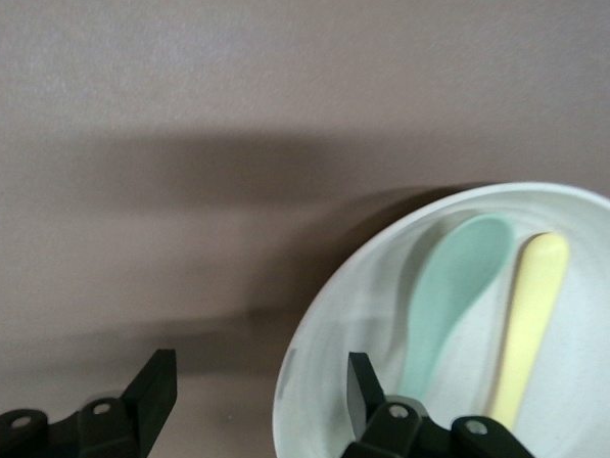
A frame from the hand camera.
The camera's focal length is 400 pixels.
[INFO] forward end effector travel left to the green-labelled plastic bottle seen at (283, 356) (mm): Not in the image
